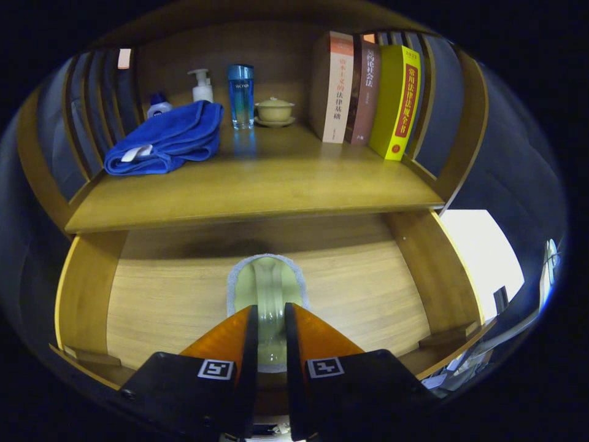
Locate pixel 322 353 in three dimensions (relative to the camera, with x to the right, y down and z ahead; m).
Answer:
(0.016, 0.071, 0.075)

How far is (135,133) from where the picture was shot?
221 mm

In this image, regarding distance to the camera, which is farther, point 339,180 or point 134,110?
point 134,110

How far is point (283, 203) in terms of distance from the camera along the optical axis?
0.204 m

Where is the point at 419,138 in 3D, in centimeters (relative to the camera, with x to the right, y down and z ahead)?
(21.8, -16.1, 26.3)

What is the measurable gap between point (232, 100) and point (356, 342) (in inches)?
21.67

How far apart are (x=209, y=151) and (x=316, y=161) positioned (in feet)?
0.516

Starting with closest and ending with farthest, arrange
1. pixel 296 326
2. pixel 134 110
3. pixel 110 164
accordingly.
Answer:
pixel 296 326 → pixel 110 164 → pixel 134 110

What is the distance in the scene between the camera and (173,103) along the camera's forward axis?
339mm

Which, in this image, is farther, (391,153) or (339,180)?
(391,153)

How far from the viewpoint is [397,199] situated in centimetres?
23.1

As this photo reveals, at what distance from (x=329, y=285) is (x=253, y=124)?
1.337ft

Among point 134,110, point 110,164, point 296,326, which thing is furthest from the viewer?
point 134,110

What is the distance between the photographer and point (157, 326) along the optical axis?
7.50 inches

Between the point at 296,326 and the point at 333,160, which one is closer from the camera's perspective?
the point at 296,326

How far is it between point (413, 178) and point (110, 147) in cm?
55.9

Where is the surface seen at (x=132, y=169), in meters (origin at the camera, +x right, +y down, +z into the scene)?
(-0.242, -0.095, 0.223)

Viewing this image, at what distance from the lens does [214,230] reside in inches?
12.72

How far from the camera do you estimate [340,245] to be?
1.078 ft

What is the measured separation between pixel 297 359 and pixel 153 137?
0.333m

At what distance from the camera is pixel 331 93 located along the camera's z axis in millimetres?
268

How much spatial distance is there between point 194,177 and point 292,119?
11.53 inches

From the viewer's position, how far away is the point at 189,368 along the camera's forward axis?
1.93 inches
